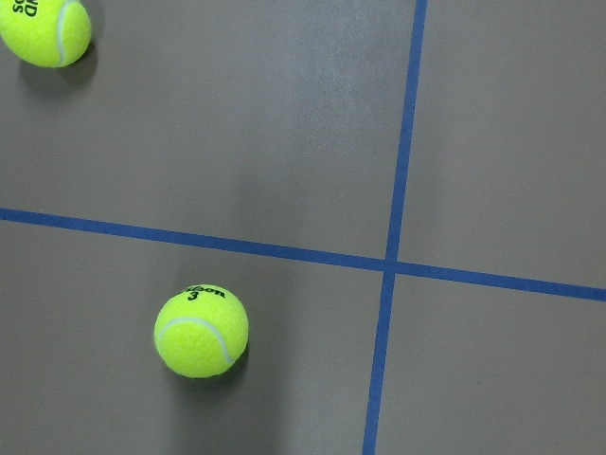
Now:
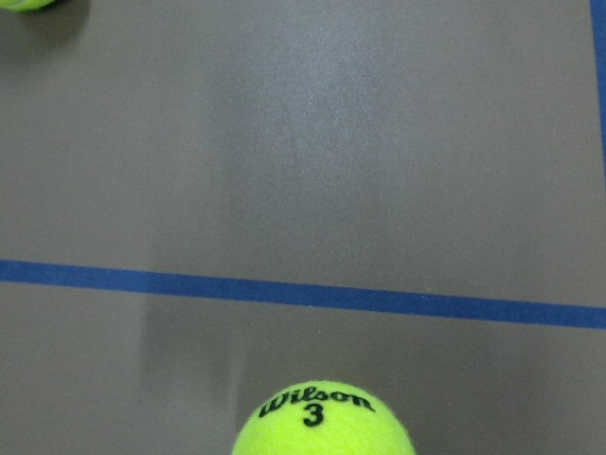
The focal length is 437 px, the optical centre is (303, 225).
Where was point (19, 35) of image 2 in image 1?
[56, 82]
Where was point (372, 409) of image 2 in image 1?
[224, 296]
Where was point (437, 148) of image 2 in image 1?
[296, 162]
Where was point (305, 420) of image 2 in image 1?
[188, 298]
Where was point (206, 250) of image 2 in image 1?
[159, 215]
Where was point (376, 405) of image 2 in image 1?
[227, 295]
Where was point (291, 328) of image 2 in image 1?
[203, 260]
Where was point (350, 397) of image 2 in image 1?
[214, 291]
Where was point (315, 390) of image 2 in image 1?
[200, 287]
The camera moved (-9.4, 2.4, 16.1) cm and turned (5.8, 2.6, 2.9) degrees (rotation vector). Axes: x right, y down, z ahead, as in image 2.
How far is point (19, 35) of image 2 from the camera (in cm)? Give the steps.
Same point in image 1: (56, 82)
Lens distortion: small
Without the rotation = (56, 82) rotated by (-5.8, -2.6, -2.9) degrees = (30, 139)
Shift in y = 139 - 35 = 104 px
Pixels from centre = 139 - 225 = -86 px
Depth = (focal length * move down - pixels from centre * move ahead) / shift = (437 * 2.4 - (-86) * 16.1) / 104 = (1048.8 - (-1384.6)) / 104 = 2433.4 / 104 = 23.4 cm
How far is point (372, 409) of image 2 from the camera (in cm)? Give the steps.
Same point in image 1: (224, 296)
Lens distortion: small
Without the rotation = (224, 296) rotated by (-5.8, -2.6, -2.9) degrees = (206, 348)
Shift in x = 206 - 372 = -166 px
Pixels from centre = 206 - 303 = -97 px
Depth = (focal length * move right - pixels from centre * move ahead) / shift = (437 * (-9.4) - (-97) * 16.1) / (-166) = (-4107.8 - (-1561.7)) / (-166) = -2546.1 / (-166) = 15.3 cm
